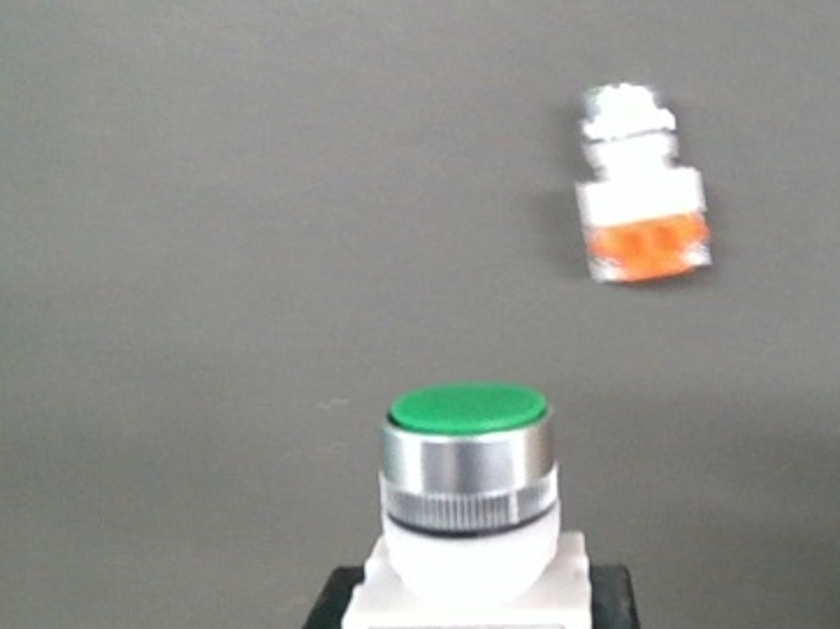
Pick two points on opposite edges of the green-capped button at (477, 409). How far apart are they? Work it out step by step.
True size ≈ 2.5 cm
Edges: (390, 409), (546, 409)
Size in pixels = 546 - 390 = 156 px
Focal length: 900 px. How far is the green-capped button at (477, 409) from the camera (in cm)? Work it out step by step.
Depth = focal length · true size / size in pixels = 900 · 2.5 / 156 = 14.4 cm
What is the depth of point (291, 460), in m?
0.348
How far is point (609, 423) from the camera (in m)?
0.341
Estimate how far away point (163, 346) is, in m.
0.341
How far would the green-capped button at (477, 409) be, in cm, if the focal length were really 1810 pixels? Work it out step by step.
Depth = focal length · true size / size in pixels = 1810 · 2.5 / 156 = 29.0 cm
